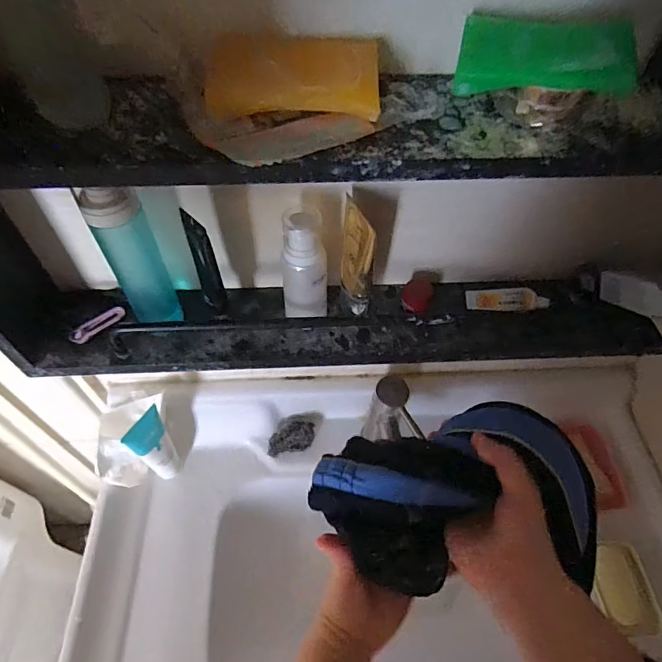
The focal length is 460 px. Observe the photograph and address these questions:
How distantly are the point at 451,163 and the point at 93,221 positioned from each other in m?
0.275

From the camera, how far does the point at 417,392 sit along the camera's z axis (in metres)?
0.715

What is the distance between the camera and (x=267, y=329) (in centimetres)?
48.9

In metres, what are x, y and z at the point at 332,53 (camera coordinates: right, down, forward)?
(0.001, -0.179, 0.298)

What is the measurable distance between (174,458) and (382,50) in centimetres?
59.2

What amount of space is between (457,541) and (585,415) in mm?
492

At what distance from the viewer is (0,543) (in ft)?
2.979

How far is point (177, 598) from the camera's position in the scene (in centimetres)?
61.8

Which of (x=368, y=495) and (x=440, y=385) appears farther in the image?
(x=440, y=385)

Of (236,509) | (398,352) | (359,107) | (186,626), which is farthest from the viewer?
(236,509)

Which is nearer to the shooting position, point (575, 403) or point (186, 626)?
point (186, 626)

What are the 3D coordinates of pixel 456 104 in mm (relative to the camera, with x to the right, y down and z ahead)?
(89, -161, 328)

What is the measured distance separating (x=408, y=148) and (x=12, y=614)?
4.059 feet

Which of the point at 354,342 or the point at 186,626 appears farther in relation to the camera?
the point at 186,626

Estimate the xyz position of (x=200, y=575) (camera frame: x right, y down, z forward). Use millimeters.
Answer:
(-180, 337, 636)

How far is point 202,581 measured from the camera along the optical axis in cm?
63.2

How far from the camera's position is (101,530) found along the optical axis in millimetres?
621

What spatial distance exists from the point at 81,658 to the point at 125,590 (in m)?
0.081

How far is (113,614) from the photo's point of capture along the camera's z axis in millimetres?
590

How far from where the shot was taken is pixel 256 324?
493mm

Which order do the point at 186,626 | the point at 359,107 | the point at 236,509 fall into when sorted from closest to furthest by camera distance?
the point at 359,107, the point at 186,626, the point at 236,509

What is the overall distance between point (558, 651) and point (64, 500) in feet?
4.010

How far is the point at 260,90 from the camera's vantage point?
301 millimetres
